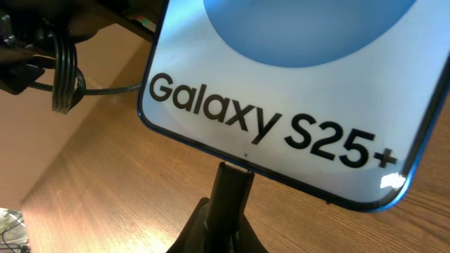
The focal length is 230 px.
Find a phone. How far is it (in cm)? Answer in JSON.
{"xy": [296, 85], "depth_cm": 5.7}
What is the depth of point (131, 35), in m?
0.68
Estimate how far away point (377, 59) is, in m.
0.05
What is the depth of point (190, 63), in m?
0.07
